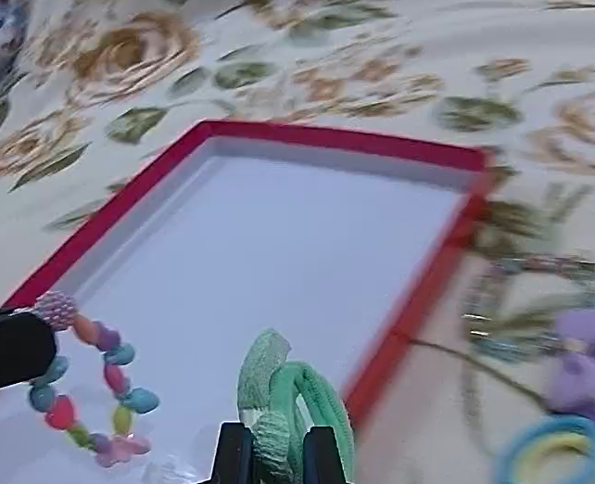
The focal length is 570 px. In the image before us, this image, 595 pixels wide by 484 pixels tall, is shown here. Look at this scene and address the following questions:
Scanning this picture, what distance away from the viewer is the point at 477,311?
0.248 metres

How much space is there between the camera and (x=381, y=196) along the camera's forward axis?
32.5cm

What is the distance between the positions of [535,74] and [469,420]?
27.0 centimetres

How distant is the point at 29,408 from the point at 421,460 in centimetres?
20.3

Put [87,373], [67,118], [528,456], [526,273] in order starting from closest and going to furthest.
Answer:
[528,456] < [526,273] < [87,373] < [67,118]

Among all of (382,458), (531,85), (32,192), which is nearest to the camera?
(382,458)

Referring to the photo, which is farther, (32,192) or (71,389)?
(32,192)

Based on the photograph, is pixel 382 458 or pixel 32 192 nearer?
pixel 382 458

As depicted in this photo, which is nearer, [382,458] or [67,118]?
[382,458]

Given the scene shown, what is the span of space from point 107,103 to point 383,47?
0.309 metres

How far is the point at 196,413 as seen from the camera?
0.803 feet

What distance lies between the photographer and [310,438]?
11.3 centimetres

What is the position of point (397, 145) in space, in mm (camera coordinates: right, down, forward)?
(58, -56, 324)

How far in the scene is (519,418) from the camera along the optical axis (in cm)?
19.8

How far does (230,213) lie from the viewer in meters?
0.352

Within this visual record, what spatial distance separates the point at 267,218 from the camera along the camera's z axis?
33.8 cm

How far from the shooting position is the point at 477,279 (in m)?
0.263

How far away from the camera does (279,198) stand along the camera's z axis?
0.349 meters

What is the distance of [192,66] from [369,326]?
1.340 ft

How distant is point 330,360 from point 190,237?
0.447ft

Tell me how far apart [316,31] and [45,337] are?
455mm

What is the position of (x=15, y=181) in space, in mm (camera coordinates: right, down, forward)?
(-297, -69, 550)

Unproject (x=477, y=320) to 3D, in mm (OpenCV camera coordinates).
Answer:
(80, 34, 244)
